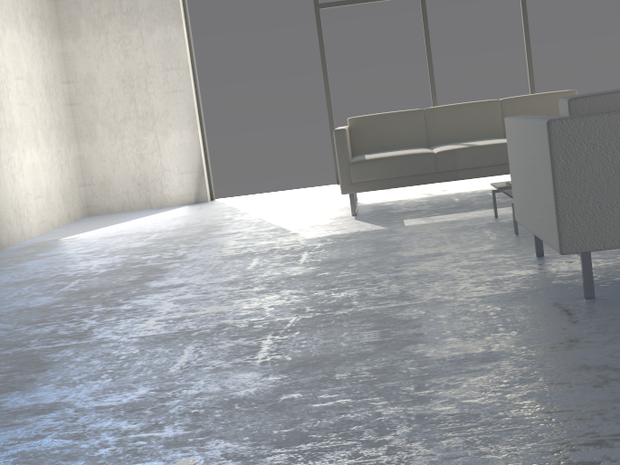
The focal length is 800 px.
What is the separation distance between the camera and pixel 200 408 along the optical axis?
208 cm

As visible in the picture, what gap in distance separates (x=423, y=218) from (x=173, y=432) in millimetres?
3131

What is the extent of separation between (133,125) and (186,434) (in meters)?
6.24

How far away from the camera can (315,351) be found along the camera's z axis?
2429 millimetres

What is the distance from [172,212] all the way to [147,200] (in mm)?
683

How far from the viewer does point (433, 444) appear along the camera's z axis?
1.66 m

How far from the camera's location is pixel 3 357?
114 inches

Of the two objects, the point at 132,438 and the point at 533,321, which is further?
the point at 533,321

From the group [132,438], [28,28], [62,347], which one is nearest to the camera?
[132,438]

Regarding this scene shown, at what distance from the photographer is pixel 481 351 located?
220 centimetres

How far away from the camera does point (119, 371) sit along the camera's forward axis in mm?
2517

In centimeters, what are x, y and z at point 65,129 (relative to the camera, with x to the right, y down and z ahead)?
(-229, -97, 765)

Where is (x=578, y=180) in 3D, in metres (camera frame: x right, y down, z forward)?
(0.85, -0.16, 2.50)

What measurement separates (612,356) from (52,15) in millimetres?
6881

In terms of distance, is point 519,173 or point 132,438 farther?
point 519,173

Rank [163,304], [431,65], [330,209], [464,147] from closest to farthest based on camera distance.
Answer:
[163,304] < [464,147] < [330,209] < [431,65]

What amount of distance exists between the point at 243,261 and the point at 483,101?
100 inches

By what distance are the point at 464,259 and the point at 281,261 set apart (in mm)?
987

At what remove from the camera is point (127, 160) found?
7.86 m

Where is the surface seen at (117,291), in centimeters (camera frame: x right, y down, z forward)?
(-90, 27, 383)

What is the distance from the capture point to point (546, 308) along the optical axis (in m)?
2.53

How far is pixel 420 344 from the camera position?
2.35 m

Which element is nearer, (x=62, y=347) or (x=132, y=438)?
(x=132, y=438)
